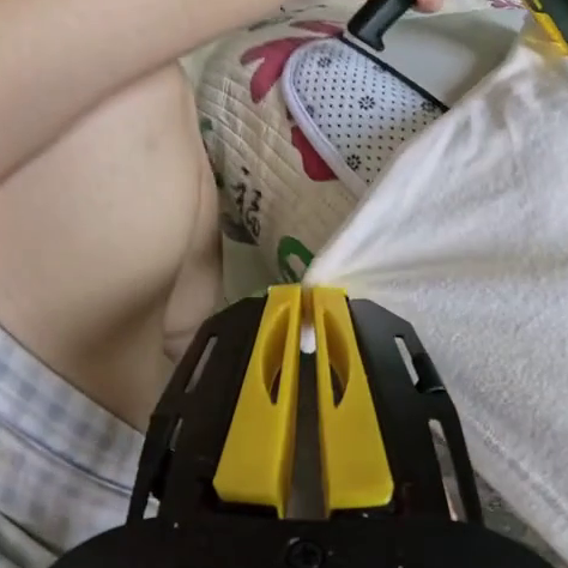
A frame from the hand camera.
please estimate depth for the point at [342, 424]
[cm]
7.0
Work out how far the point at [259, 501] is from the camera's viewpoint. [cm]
5.7
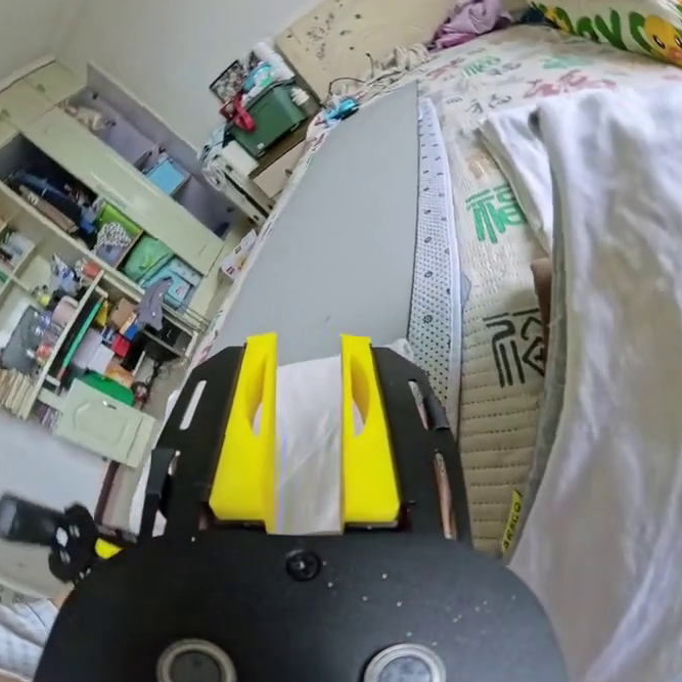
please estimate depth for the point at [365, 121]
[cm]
104.7
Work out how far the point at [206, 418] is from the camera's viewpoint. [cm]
7.6
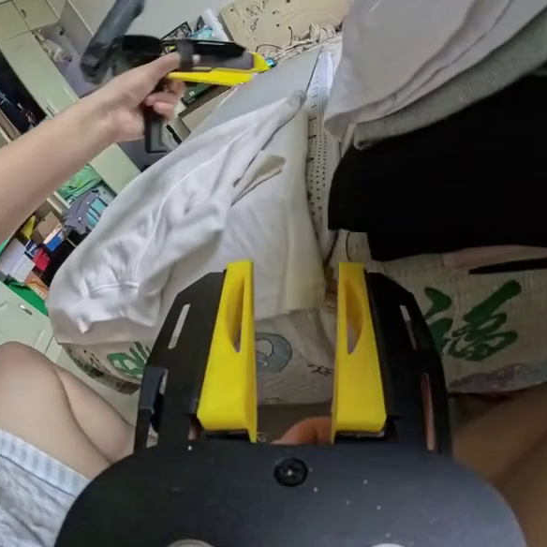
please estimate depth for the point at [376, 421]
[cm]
5.7
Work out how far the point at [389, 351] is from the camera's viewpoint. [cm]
7.3
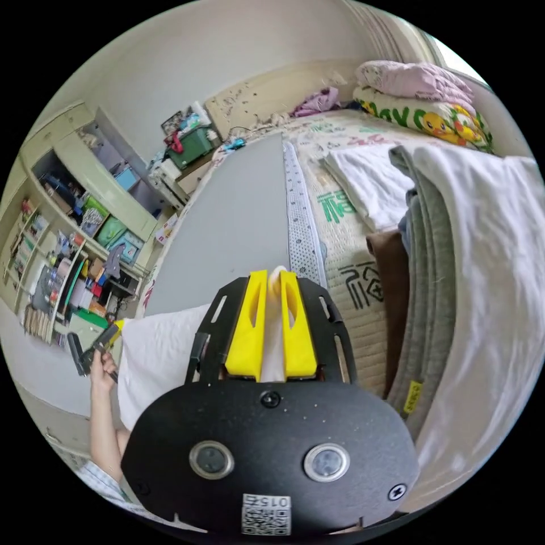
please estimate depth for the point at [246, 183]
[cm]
62.7
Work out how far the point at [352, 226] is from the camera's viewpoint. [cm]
31.9
